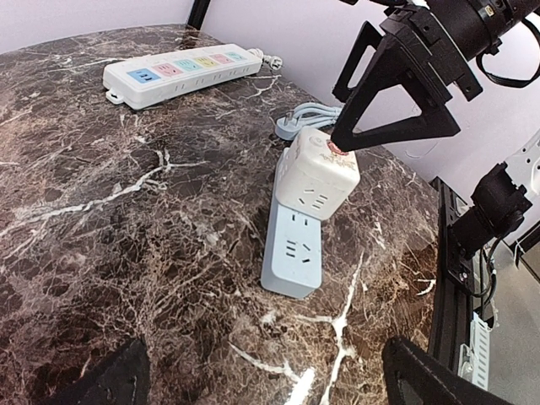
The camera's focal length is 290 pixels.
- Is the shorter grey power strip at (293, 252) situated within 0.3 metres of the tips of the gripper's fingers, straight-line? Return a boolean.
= True
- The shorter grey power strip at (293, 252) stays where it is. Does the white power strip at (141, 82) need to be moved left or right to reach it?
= right
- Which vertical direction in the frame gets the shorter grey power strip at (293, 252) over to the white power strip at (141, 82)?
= up
